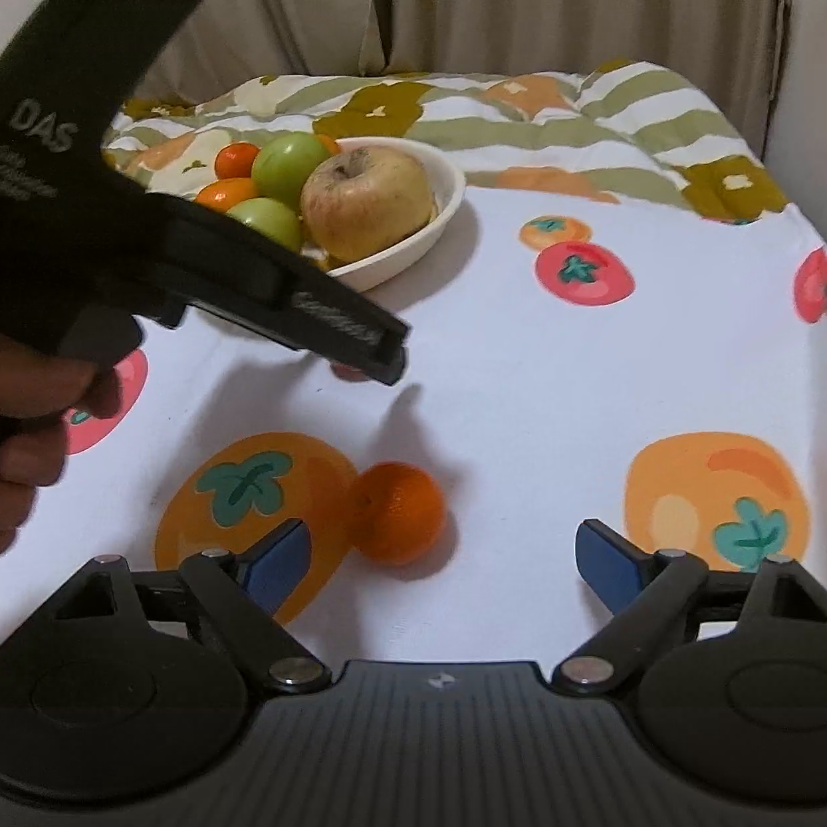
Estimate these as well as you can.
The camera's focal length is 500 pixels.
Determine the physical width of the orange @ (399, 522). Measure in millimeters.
33
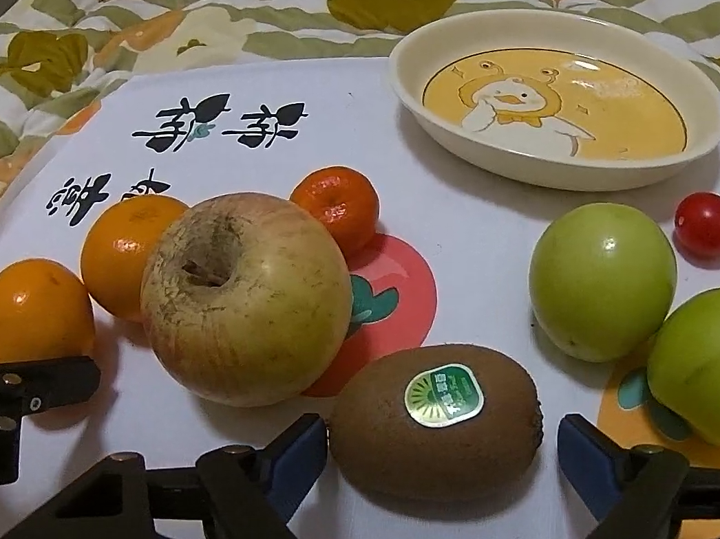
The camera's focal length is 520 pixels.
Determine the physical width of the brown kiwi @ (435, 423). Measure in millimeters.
57
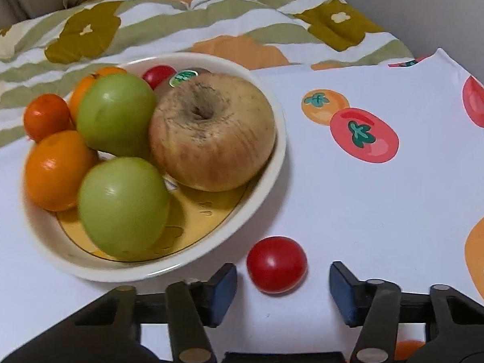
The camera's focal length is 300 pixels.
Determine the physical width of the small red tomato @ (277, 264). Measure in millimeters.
33
